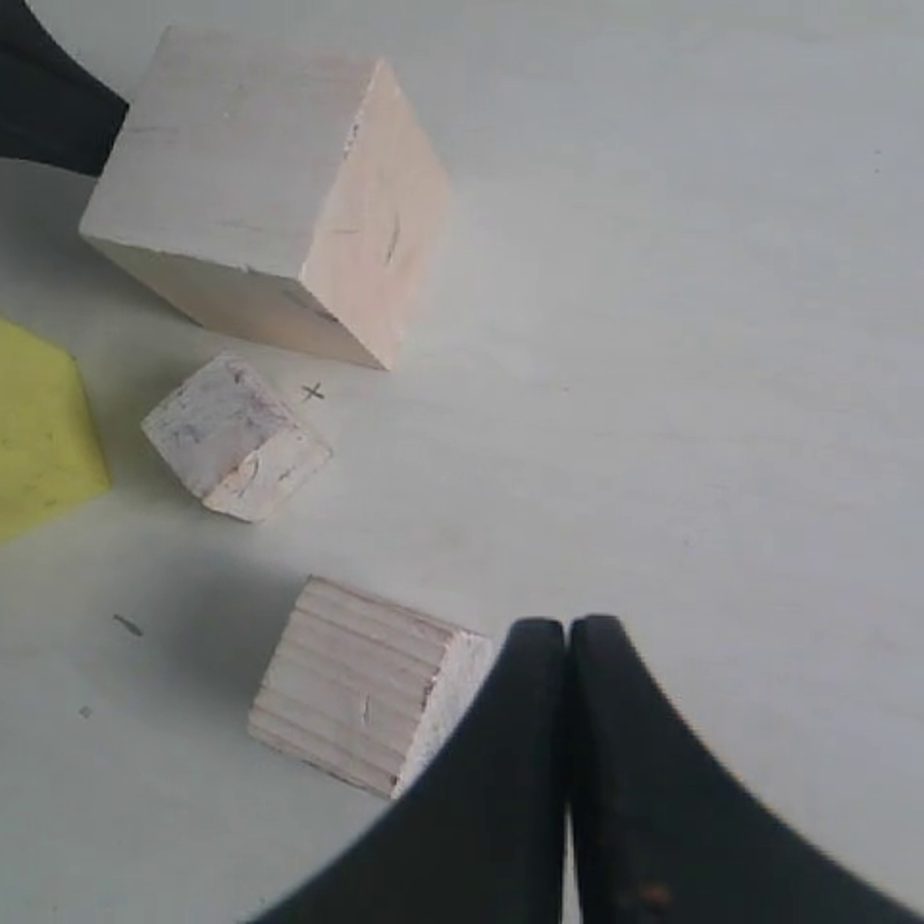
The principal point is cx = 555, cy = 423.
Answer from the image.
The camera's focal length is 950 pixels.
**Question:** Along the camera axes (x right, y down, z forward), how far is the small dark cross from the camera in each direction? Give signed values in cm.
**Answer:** (-9.2, -1.2, 35.9)

